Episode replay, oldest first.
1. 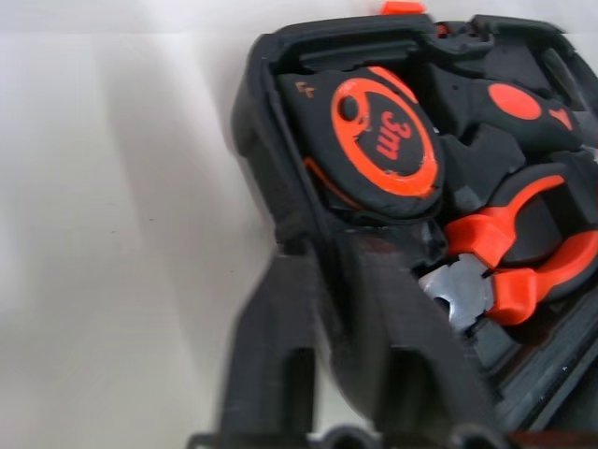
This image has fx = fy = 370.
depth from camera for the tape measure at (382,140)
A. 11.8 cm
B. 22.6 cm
A.
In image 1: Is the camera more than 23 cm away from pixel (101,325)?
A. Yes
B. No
B.
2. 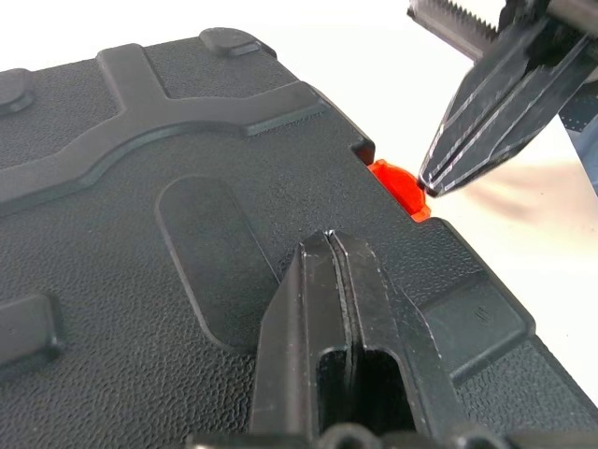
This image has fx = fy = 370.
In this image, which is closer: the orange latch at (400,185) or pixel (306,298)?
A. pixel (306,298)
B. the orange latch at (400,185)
A.
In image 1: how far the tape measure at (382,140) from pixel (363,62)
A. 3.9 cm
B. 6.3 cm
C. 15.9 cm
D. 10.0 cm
A.
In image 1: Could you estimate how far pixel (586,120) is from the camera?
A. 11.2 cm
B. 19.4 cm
B.
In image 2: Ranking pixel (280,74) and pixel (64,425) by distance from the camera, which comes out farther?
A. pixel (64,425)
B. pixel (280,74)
B.
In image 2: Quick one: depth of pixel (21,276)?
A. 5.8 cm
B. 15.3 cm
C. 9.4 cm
C.
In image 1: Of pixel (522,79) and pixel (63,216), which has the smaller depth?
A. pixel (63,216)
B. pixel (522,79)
A.
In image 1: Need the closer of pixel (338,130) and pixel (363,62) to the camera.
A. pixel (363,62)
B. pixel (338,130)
B.
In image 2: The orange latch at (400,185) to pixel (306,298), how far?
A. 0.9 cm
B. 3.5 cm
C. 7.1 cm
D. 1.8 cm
C.
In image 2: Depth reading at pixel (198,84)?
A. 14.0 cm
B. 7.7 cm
A.
